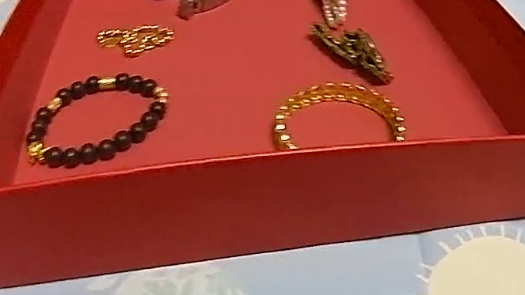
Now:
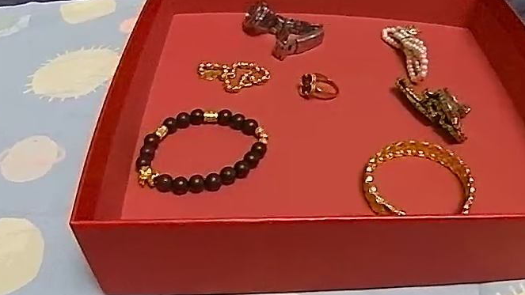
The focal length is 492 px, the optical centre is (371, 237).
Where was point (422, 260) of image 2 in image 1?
[342, 207]
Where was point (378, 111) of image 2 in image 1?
[292, 60]
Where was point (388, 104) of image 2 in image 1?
[304, 52]
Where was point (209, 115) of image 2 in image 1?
[105, 81]
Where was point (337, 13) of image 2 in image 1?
out of view
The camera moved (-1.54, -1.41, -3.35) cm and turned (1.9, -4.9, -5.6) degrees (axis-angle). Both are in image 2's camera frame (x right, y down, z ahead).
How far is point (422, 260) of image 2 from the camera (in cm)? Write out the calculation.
In image 1: (342, 207)
Lens distortion: small
Without the rotation = (342, 207) rotated by (-1.9, 4.9, 5.6) degrees = (386, 223)
Parallax in y = 223 − 260 = -37 px
Pixels from centre = 223 − 237 = -14 px
Depth = (focal length × move down − pixels from centre × move ahead) ÷ parallax = (492 × (-1.41) − (-14) × (-3.35)) ÷ (-37) = (-693.72 − 46.9) ÷ (-37) = -740.62 ÷ (-37) = 20.0 cm
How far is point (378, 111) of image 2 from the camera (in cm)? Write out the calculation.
In image 1: (292, 60)
Lens distortion: too large to triangulate
Estimated depth ≈ 28.5 cm
